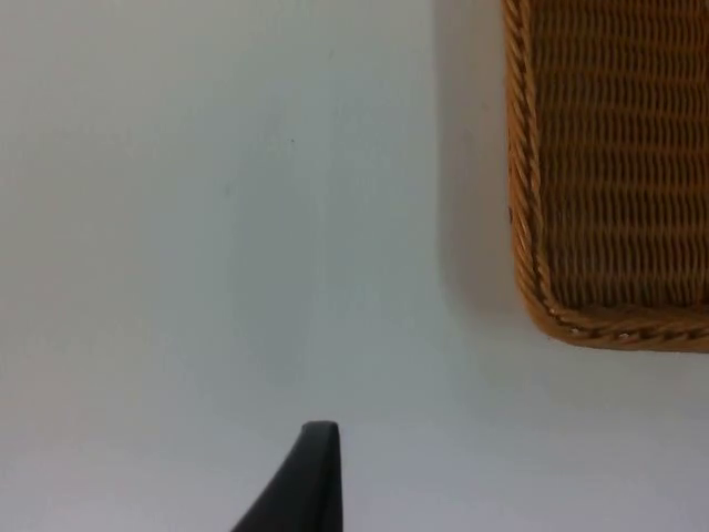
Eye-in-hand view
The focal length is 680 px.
Tell me if the surface at (183, 495) is beyond 27 cm from the camera.
1: No
2: Yes
2
What distance is the surface at (619, 474) from the camera at?
1: 38 cm
2: 20 cm
1
How far do you reckon the surface at (617, 21) is from the surface at (81, 387)?
1: 38 cm
2: 72 cm
1
Camera distance of the surface at (617, 21)?
1: 338 cm
2: 84 cm
3: 168 cm
4: 42 cm
4
Distance from camera to the surface at (661, 467): does it exceed 20 cm?
1: No
2: Yes
2
Camera distance of the surface at (675, 386)?
1: 71 cm
2: 40 cm
3: 13 cm
4: 23 cm
2
